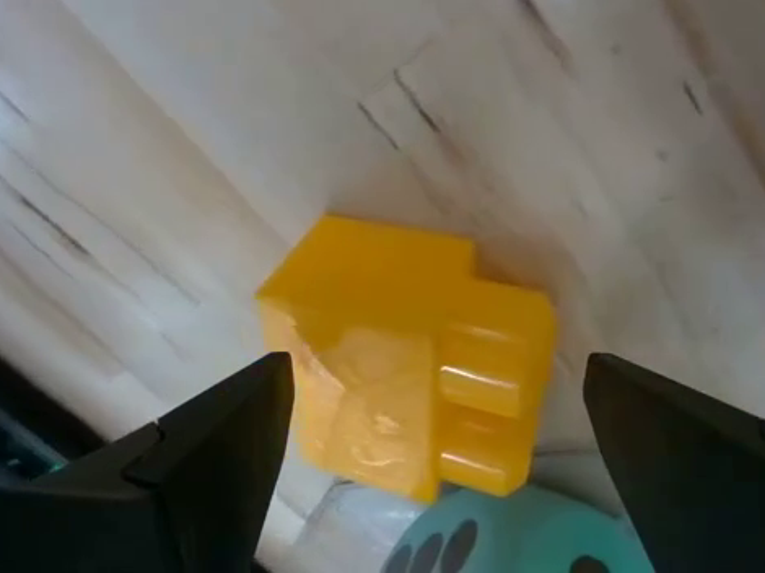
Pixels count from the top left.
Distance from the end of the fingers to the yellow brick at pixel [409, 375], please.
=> 0.9 cm
